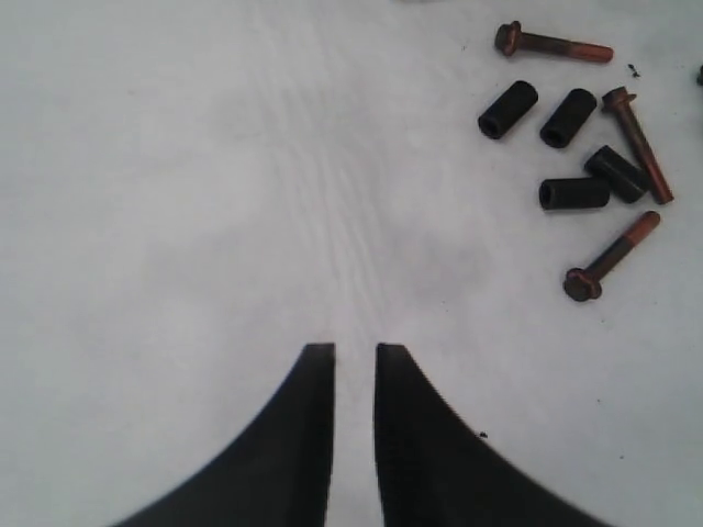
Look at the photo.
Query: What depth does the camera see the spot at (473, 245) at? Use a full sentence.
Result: The z-distance from the camera to the spot at (473, 245) is 31.0 centimeters.
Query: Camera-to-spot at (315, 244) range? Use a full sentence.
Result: The spot at (315, 244) is at a depth of 30.0 centimeters.
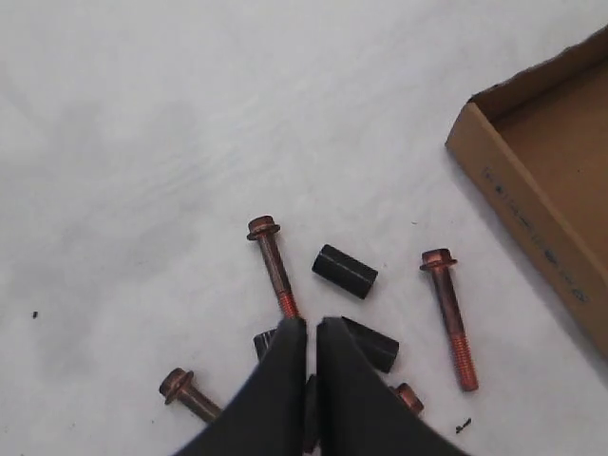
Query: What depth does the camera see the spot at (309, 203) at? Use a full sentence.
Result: The z-distance from the camera to the spot at (309, 203) is 28.5 centimeters.
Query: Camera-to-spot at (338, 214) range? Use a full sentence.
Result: The spot at (338, 214) is at a depth of 28.2 centimeters.
